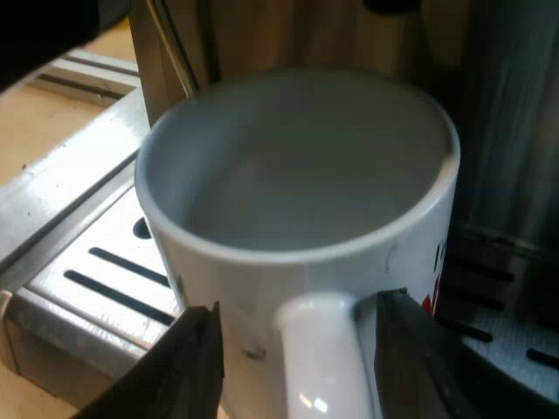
**Camera-to-spot at x=537, y=49 range in cm? Reply in plain English.**
From where the picture was taken, the spot at x=537, y=49 is about 16.8 centimetres away.

**what is distance of the spot at x=450, y=295 to the camera
Measure in cm. Reply in plain English.**
The spot at x=450, y=295 sits 21.5 centimetres from the camera.

**what depth is the spot at x=232, y=56 at
Measure in cm. Reply in plain English.**
The spot at x=232, y=56 has a depth from the camera of 24.0 centimetres.

**is the spot at x=501, y=140 behind the spot at x=73, y=166 depth-wise
Reply YES or NO.**
NO

**Measure how far the spot at x=85, y=384 and the spot at x=501, y=140 are from each other. Measure in cm. Reply in plain English.**
In the real scene, the spot at x=85, y=384 and the spot at x=501, y=140 are separated by 19.3 centimetres, point to point.

**From where this photo was taken, how far away is the spot at x=123, y=275 in cm? Reply in plain English.**
Relative to the camera, the spot at x=123, y=275 sits at a depth of 24.0 centimetres.

**Please give distance of the spot at x=450, y=295 from the spot at x=123, y=275. Measure in cm. Reply in plain English.**
In the real scene, the spot at x=450, y=295 and the spot at x=123, y=275 are separated by 14.1 centimetres, point to point.

